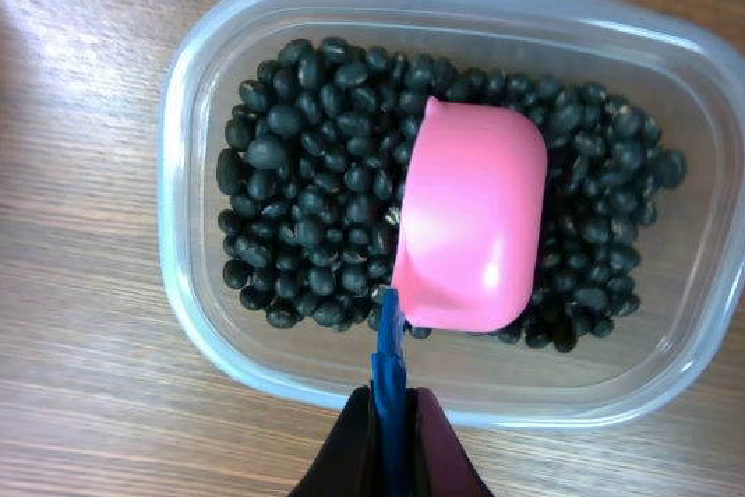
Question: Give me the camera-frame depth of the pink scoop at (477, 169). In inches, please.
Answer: Roughly 5.0 inches.

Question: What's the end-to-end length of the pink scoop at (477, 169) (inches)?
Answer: It comes to about 2.6 inches.

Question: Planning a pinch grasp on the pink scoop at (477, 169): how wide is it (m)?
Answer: I'd put it at 0.041 meters.

